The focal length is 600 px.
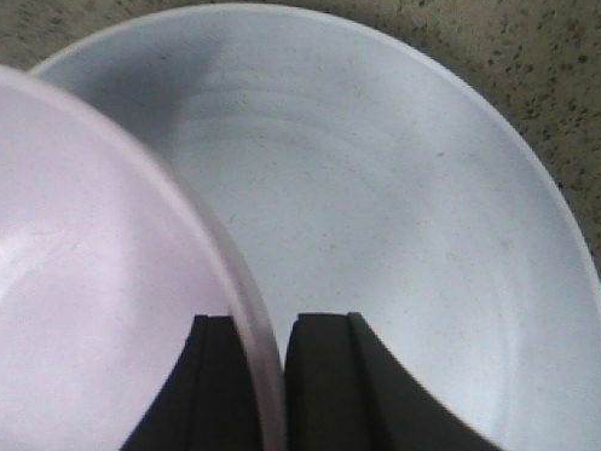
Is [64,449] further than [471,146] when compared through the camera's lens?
No

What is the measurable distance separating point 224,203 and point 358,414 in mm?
127

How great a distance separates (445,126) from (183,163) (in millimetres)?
88

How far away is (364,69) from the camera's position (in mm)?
190

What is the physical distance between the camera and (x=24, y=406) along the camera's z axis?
164mm

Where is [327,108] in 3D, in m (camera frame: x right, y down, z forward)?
(0.009, -0.039, 0.198)

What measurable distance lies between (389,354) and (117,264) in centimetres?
8.3

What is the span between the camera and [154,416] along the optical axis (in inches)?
3.19

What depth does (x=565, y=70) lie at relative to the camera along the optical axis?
0.683 ft

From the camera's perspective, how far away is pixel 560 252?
17.9 centimetres

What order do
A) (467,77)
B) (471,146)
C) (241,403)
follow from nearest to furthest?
(241,403) < (471,146) < (467,77)

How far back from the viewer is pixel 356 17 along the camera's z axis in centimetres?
21.7

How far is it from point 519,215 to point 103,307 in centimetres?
12.4

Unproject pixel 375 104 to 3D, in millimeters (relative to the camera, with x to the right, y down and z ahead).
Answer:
(24, -39, 194)

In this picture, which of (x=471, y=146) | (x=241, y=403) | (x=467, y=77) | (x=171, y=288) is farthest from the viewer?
(x=467, y=77)

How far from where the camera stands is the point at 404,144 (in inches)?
7.67

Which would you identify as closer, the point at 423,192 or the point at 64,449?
the point at 64,449

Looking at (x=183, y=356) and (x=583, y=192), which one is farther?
(x=583, y=192)

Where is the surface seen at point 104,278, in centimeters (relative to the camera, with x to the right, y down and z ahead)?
(-5.1, 1.4, 15.6)

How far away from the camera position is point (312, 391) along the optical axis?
0.293ft

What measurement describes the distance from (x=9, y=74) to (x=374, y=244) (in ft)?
0.407

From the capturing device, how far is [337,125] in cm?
20.0

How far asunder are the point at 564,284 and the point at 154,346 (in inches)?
4.61
